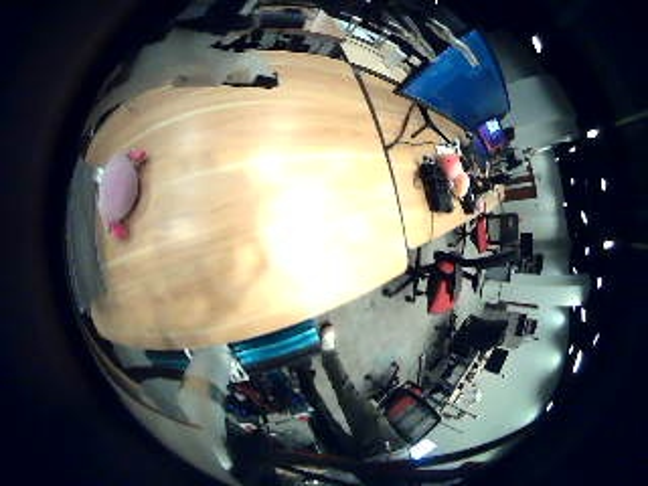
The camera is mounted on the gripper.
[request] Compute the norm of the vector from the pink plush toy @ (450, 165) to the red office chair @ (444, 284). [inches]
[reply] It's about 31in.
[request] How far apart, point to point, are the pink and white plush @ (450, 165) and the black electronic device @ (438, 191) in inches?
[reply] About 7in apart.
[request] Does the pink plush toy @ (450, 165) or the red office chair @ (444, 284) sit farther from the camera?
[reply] The red office chair is the more distant one.
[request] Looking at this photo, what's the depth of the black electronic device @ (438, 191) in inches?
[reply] Its depth is about 19in.
